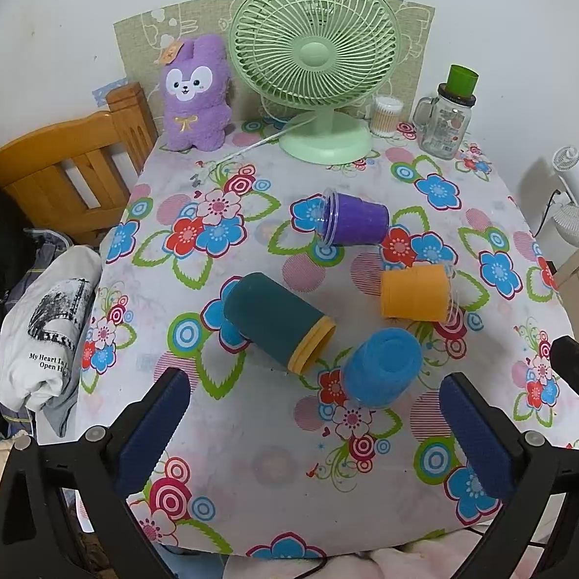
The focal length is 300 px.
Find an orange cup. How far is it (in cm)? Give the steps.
Position in the image: (417, 292)
Endpoints: (415, 266), (415, 320)
Size in pixels = 320 - 266 = 54 px
Physical size ≈ 5.9 cm
Depth = focal length * physical size / size in pixels = 300 * 5.9 / 54 = 32.8 cm
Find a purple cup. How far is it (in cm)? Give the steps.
Position in the image: (349, 222)
Endpoints: (347, 245), (359, 198)
Size in pixels = sqrt((359 - 347)^2 + (245 - 198)^2) = 49 px
Physical size ≈ 6.0 cm
Depth = focal length * physical size / size in pixels = 300 * 6.0 / 49 = 36.7 cm
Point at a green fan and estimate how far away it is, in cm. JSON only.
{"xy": [313, 40], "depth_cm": 26.6}
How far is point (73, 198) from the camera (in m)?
0.620
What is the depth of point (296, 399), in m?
0.301
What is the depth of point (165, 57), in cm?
38.1
